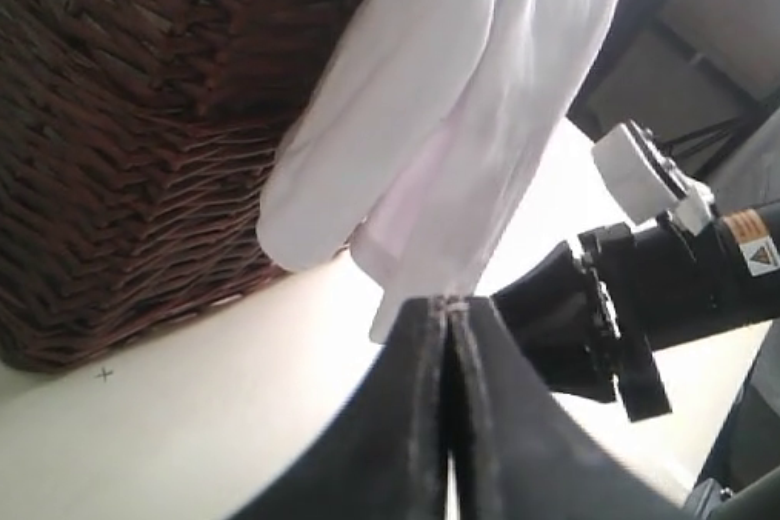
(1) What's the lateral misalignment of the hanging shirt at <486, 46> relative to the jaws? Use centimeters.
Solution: My estimate is 1.8 centimeters to the right.
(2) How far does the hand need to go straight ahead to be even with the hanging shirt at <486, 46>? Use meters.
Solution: I'd say 0.200 meters.
